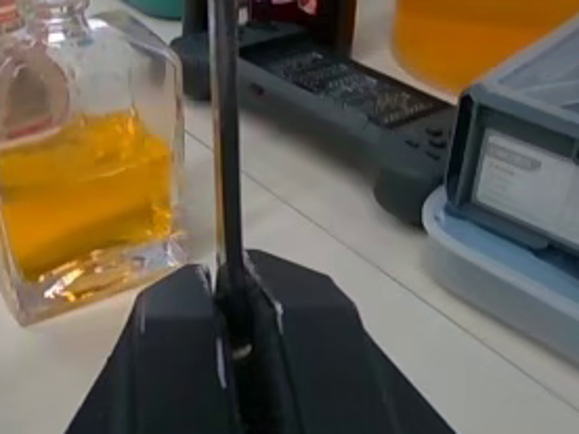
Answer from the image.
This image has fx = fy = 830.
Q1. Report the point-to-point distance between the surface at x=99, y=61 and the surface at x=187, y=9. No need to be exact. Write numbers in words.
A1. Twenty-three centimetres.

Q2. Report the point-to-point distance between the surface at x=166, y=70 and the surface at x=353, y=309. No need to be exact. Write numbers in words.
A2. Twenty-six centimetres.

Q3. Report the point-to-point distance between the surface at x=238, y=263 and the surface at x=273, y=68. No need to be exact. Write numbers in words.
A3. Forty-two centimetres.

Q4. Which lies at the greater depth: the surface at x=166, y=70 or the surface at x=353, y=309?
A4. The surface at x=166, y=70.

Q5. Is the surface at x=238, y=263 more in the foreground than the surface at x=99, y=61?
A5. Yep.

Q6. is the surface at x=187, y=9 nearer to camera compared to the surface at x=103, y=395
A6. Nope.

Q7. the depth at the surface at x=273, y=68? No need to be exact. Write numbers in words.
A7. Fifty centimetres.

